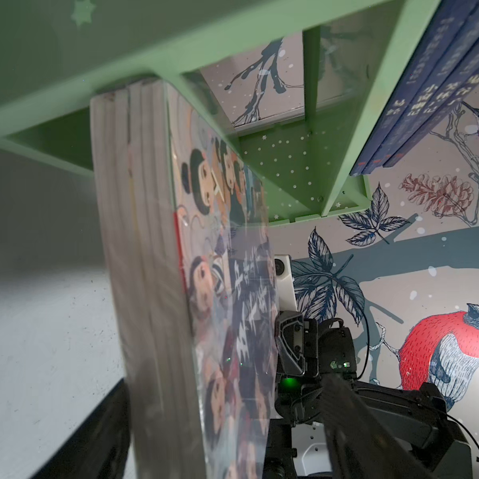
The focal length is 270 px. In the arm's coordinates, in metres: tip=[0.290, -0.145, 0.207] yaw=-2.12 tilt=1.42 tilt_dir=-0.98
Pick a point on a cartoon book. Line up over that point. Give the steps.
Cartoon book: pixel (180, 195)
Spot straight below the gripper: (216, 390)
Gap right in the image ≈ -0.047 m
Gap up in the image ≈ 0.043 m
Image right, in the arm's axes = (cos(yaw), sin(yaw)) = (cos(-2.12), sin(-2.12)) = (-0.522, -0.853)
Image up, in the arm's axes = (-sin(yaw), cos(yaw)) = (0.853, -0.522)
Move = gap right × image right + gap up × image up = -0.047 × (-0.522, -0.853) + 0.043 × (0.853, -0.522) = (0.061, 0.018) m
New position = tip + move = (0.290, -0.145) + (0.061, 0.018) = (0.351, -0.127) m
Length of the move = √(0.061² + 0.018²) = 0.064 m
Lined up to begin with (within 0.02 m)? 0.064 ≥ 0.02, so no
